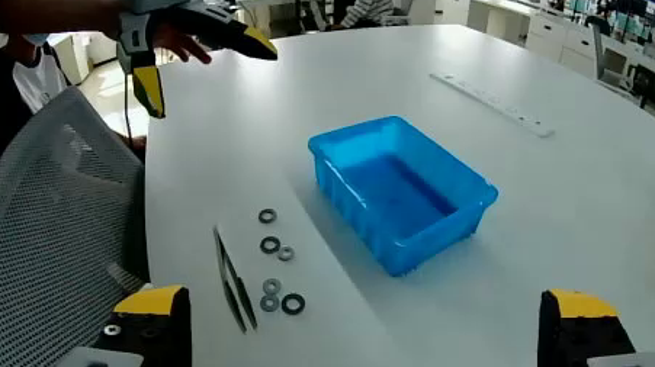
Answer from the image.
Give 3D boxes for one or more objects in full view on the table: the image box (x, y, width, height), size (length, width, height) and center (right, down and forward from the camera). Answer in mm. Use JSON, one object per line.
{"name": "blue plastic bin", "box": [308, 116, 190, 160], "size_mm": [174, 129, 53], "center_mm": [69, 2, 302]}

